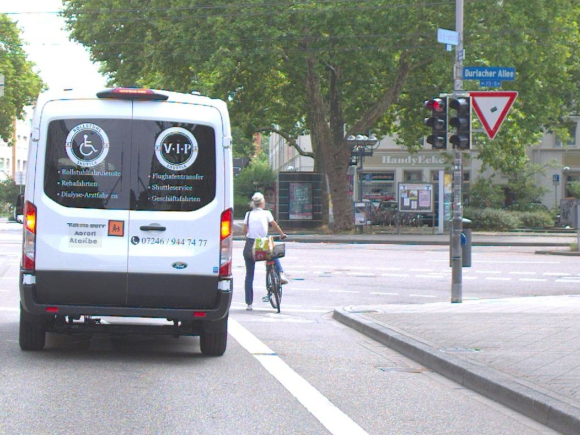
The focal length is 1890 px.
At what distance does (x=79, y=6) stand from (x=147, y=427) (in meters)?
62.6

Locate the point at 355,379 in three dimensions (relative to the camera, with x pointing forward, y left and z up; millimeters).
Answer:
(16624, -572, -1413)

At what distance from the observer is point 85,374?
16184mm

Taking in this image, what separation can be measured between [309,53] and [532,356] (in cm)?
6030

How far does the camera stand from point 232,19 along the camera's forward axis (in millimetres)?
69751

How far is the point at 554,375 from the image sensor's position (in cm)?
1577

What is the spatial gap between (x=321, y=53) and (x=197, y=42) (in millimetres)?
8159

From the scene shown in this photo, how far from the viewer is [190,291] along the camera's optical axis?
17360 millimetres

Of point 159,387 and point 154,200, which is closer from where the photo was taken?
point 159,387

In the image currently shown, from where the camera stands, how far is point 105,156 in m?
17.4

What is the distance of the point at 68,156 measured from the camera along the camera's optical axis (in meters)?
17.5

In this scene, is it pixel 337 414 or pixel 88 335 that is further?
pixel 88 335

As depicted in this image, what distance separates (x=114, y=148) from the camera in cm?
1761

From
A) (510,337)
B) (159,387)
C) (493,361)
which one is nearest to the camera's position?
(159,387)

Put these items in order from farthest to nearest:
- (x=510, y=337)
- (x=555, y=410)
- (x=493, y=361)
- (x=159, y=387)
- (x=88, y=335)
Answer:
(x=510, y=337), (x=88, y=335), (x=493, y=361), (x=159, y=387), (x=555, y=410)

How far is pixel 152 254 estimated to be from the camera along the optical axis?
17.4 meters

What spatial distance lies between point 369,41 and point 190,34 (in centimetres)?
666

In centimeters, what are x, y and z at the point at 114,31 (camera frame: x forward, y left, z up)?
(7183, 669, 706)

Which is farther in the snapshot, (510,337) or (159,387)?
(510,337)

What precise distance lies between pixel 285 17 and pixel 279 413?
5740 cm

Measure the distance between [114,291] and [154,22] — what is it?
184 ft

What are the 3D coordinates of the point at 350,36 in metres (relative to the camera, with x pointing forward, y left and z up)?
(71.02, -2.28, 6.76)

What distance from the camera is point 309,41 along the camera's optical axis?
230ft
